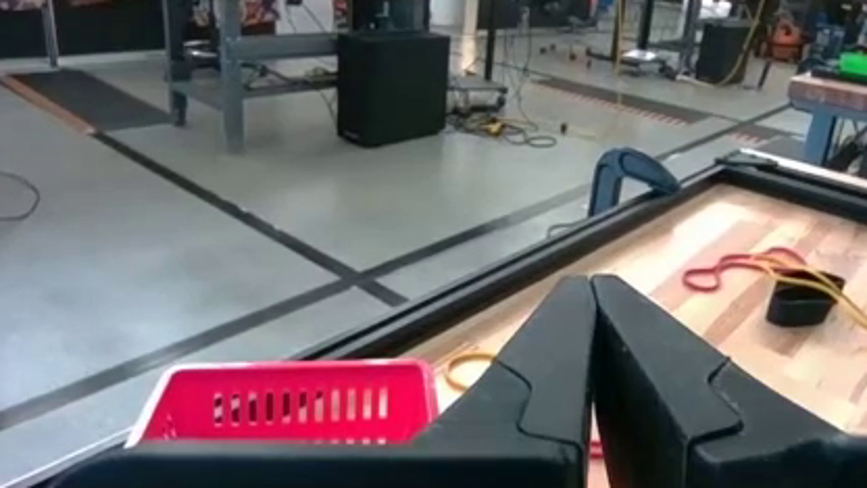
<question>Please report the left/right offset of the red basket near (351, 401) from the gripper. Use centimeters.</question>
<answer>9.1 cm to the left</answer>
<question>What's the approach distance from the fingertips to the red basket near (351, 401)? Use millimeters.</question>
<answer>151 mm</answer>
